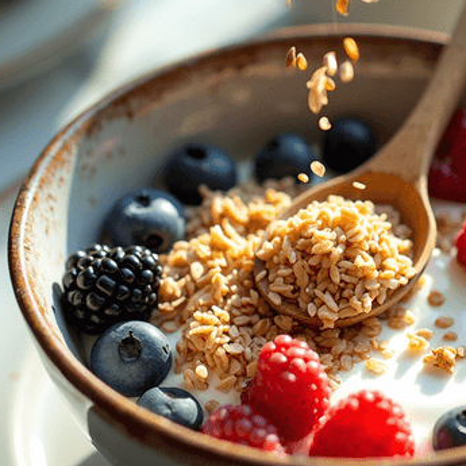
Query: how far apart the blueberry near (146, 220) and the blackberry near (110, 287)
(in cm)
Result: ~2.9 centimeters
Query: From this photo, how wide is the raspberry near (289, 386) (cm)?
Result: My estimate is 2.1 centimeters.
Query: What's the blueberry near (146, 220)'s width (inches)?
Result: Around 0.7 inches, I'd say.
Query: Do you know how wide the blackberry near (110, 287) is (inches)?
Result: That'd be about 0.7 inches.
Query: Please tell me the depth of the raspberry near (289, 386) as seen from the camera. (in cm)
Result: Roughly 23.5 centimeters.
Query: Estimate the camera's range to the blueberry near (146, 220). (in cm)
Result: I'd say 28.2 centimeters.
